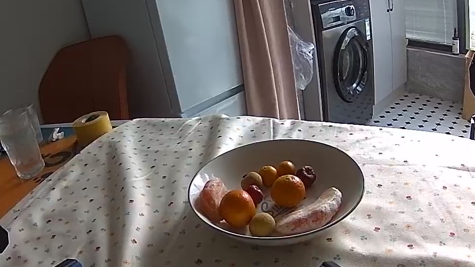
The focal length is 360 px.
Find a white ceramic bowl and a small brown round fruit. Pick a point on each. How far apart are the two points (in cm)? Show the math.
White ceramic bowl: at (337, 170), depth ≈ 42.7 cm
Small brown round fruit: at (250, 178), depth ≈ 44.8 cm
Gap across the image ≈ 10.8 cm
Depth gap = 44.8 - 42.7 = 2.1 cm
Straight-line distance = sqrt(gap across the image^2 + depth gap^2) = sqrt(10.8^2 + 2.1^2) = 11.0 cm
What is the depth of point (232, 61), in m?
1.344
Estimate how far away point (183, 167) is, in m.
0.565
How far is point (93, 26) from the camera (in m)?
1.417
